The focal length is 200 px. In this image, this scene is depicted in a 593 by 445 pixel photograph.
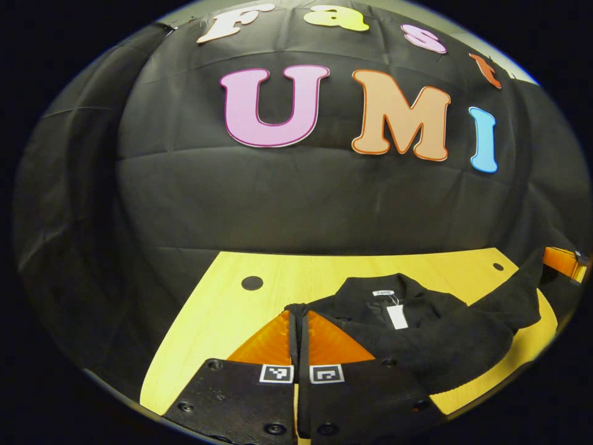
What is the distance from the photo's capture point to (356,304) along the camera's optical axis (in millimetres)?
340

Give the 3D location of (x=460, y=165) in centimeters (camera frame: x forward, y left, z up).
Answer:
(45.7, -54.7, 21.8)

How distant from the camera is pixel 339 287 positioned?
42.6 centimetres

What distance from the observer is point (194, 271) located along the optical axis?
61.3 cm

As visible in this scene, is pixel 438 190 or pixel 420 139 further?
pixel 438 190

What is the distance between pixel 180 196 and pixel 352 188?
1.669 feet

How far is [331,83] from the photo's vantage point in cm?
39.1

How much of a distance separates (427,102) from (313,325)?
657 mm

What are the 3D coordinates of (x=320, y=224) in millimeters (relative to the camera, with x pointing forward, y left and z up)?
(556, -70, -7)

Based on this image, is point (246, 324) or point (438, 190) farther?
point (438, 190)

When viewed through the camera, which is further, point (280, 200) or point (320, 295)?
point (280, 200)

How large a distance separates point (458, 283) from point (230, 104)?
0.860 m

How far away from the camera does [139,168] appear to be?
1.580ft

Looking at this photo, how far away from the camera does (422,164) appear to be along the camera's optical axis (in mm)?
466

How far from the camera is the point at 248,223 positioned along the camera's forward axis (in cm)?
55.3

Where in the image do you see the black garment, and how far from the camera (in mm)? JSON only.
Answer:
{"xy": [431, 334], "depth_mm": 224}

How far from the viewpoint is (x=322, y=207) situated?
0.535 meters

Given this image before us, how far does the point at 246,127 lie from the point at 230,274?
43.6 centimetres
